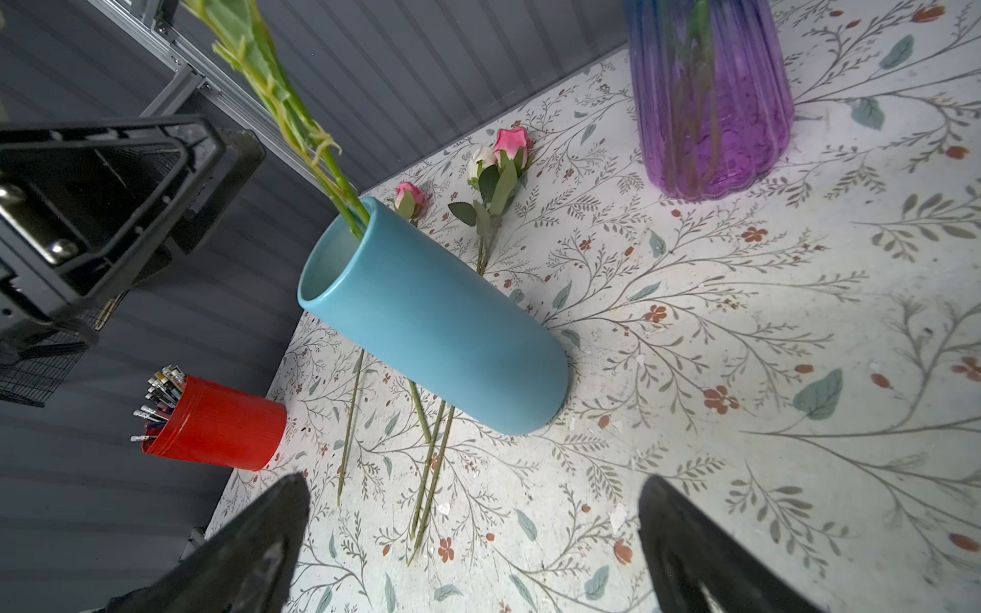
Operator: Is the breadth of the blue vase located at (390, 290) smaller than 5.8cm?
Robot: No.
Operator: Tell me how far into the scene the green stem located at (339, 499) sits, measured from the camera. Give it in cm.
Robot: 42cm.
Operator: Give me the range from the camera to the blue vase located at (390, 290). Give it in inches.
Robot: 7in.
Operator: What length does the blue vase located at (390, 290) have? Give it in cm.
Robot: 22cm.
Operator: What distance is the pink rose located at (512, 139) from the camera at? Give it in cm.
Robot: 47cm.
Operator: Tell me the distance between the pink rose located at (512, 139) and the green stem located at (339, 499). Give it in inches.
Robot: 19in.
